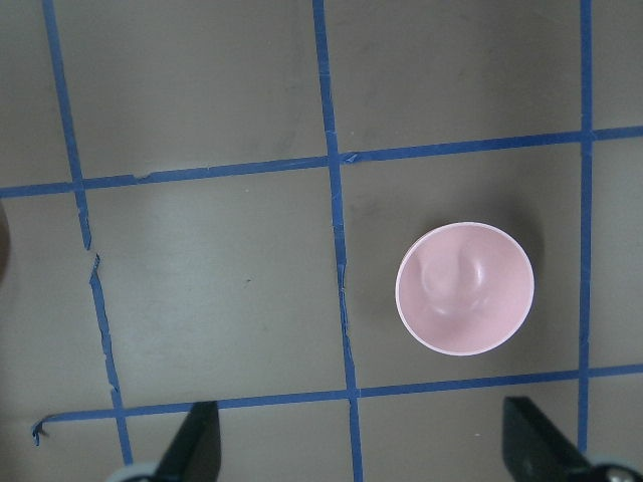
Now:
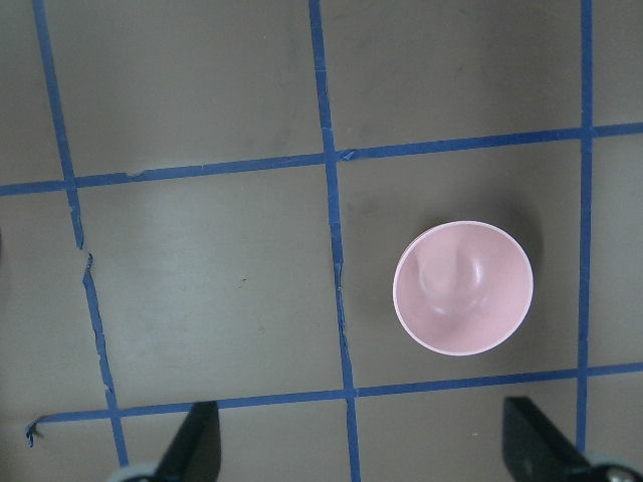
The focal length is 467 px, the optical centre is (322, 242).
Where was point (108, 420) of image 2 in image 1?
[113, 419]
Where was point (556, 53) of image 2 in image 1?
[555, 58]
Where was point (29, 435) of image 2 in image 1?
[35, 434]
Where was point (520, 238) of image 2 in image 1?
[522, 240]
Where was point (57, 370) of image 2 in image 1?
[64, 369]
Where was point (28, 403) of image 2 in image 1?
[35, 402]
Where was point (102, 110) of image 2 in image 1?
[111, 114]
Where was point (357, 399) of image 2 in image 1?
[359, 399]
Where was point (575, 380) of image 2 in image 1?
[576, 381]
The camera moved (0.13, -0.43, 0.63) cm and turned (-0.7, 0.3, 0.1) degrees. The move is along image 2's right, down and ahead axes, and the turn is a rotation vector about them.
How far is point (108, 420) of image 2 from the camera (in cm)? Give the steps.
Match in image 1: (113, 419)
Lens distortion: small
Without the rotation = (113, 419) rotated by (0.7, -0.3, -0.1) degrees = (111, 413)
Disparity in y = 413 − 420 = -7 px, too small to triangulate
Depth ≈ 48.5 cm
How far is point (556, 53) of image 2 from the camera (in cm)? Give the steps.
Match in image 1: (555, 58)
Lens distortion: small
Without the rotation = (555, 58) rotated by (0.7, -0.3, -0.1) degrees = (553, 51)
Disparity in x = 553 − 556 = -3 px, too small to triangulate
Depth ≈ 41.2 cm
